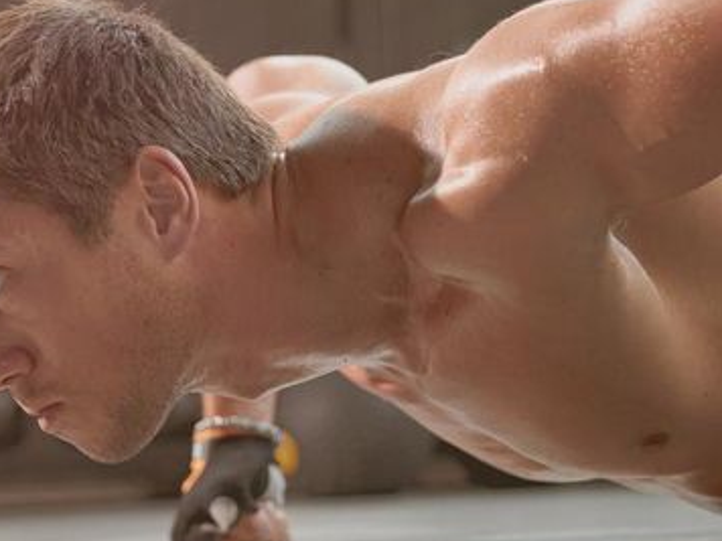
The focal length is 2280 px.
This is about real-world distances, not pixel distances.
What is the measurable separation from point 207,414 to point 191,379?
0.74m

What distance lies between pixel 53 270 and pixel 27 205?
47 mm

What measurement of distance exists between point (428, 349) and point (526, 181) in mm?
244

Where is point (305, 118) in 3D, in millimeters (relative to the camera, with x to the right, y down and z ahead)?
(-46, -125, 1871)

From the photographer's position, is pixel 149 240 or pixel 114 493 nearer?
pixel 149 240

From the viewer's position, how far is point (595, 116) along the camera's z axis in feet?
4.47

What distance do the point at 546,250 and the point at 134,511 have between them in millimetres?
2298

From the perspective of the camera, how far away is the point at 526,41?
55.9 inches

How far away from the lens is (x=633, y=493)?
3.38 metres

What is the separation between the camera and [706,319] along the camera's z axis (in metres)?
1.64

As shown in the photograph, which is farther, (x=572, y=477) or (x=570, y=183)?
(x=572, y=477)

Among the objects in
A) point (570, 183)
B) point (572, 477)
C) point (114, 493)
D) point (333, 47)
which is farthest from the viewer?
point (333, 47)

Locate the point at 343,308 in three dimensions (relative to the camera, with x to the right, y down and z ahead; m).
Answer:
(-0.01, 0.03, 1.57)

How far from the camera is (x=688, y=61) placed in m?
1.31

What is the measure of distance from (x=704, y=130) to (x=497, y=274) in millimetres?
185

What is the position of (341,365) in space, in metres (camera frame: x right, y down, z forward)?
(-0.01, 0.07, 1.65)

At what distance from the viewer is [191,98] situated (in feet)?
4.90

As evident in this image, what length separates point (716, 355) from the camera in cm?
166

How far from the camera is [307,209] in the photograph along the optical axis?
1.55 m

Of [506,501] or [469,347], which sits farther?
[506,501]

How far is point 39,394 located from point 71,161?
17cm

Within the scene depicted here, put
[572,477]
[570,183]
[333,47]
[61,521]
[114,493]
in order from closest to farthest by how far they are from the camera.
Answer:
1. [570,183]
2. [572,477]
3. [61,521]
4. [114,493]
5. [333,47]

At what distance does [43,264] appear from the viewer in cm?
145
